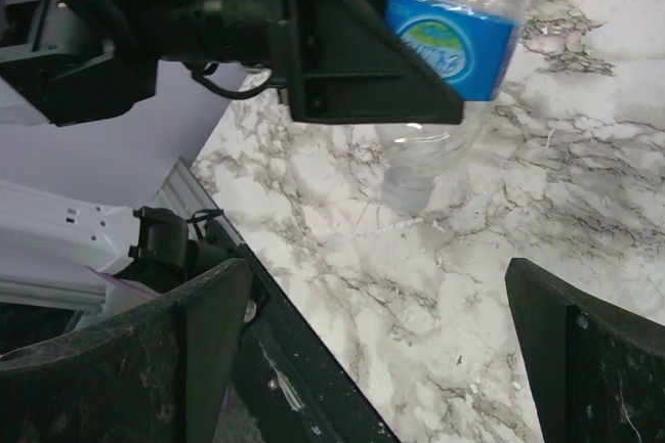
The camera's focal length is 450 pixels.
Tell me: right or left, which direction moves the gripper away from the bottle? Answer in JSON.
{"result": "left"}

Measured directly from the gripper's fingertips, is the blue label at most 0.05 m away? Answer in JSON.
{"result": false}

